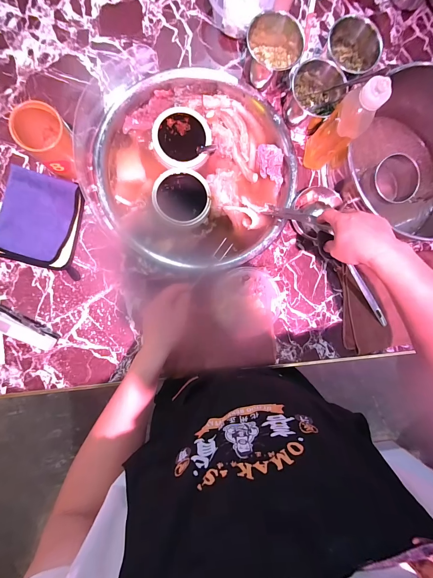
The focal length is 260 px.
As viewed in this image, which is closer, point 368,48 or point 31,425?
point 368,48

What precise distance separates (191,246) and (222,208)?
11.8 centimetres

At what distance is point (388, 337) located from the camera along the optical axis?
642 millimetres

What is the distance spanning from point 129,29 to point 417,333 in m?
0.811

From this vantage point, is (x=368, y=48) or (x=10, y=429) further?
(x=10, y=429)

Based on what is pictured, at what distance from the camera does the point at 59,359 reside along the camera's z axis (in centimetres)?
55.5

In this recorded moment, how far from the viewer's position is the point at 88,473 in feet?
1.131

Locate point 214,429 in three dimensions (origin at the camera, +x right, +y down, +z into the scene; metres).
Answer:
(-0.002, 0.177, 0.330)

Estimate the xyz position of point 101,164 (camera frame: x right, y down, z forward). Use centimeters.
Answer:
(-24.6, -26.6, 56.0)

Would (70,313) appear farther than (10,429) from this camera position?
No

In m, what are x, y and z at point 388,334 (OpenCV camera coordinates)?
(0.420, 0.111, 0.640)

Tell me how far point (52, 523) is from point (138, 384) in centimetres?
17.6

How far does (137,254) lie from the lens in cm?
57.2

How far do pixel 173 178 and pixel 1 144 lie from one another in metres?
0.364

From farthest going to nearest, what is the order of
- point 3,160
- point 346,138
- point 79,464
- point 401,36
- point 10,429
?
1. point 10,429
2. point 401,36
3. point 3,160
4. point 346,138
5. point 79,464

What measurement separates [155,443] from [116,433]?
0.059 meters

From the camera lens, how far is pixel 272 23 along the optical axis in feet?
1.704

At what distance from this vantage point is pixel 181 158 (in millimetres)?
584

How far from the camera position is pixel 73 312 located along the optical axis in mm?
559

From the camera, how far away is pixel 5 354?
542 mm

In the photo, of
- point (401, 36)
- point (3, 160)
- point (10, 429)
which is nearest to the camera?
point (3, 160)

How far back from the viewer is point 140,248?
571 mm

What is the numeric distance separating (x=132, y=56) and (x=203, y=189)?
1.056 feet
